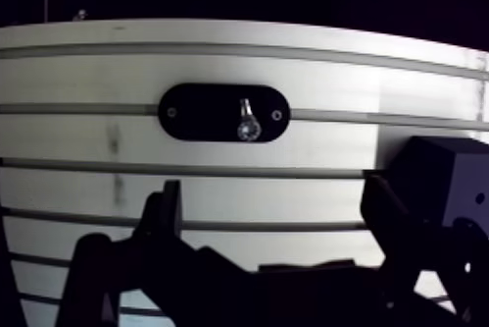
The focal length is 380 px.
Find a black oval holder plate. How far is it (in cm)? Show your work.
Position in the image: (199, 116)
Edge pixels: (158, 111), (290, 115)
Span in pixels = sqrt((290 - 158)^2 + (115 - 111)^2) = 132 px
Actual span: about 10.4 cm
Distance = focal length * actual span / span in pixels = 380 * 10.4 / 132 = 29.9 cm
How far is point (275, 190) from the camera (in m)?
0.317
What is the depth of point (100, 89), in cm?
30.0
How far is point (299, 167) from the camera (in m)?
0.312
